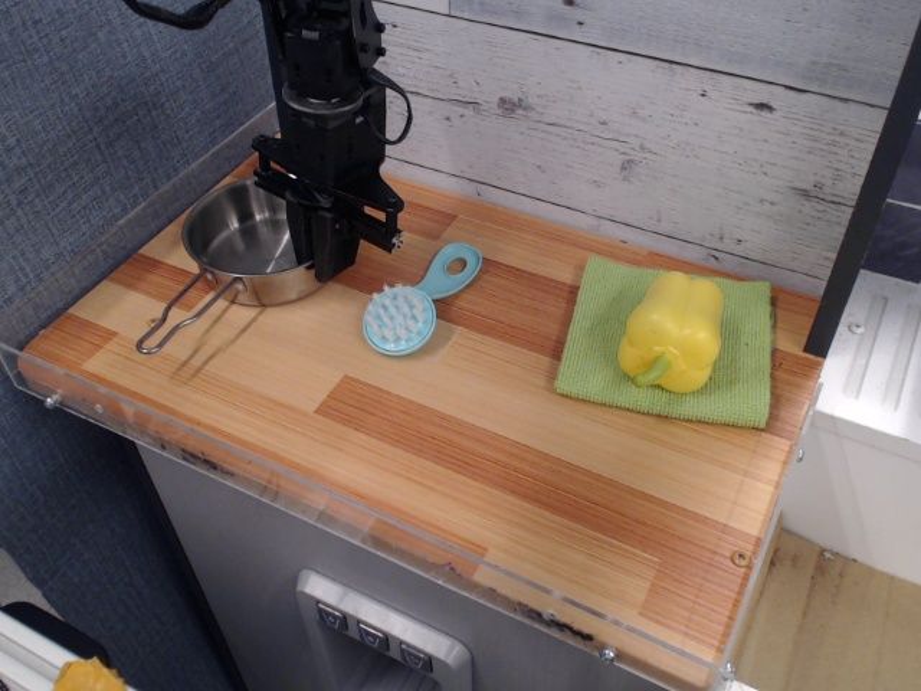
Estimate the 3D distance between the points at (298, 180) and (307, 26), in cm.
9.1
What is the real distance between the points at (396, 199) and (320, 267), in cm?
6.9
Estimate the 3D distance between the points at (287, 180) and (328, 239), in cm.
4.6
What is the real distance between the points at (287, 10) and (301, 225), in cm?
11.2
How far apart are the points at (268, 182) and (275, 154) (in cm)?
2.4
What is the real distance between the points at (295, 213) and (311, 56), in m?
0.09
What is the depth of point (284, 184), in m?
0.49
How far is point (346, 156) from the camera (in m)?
0.45
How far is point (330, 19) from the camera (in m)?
0.42
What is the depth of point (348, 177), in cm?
46.2
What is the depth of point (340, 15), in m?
0.42
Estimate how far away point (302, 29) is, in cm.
40.7
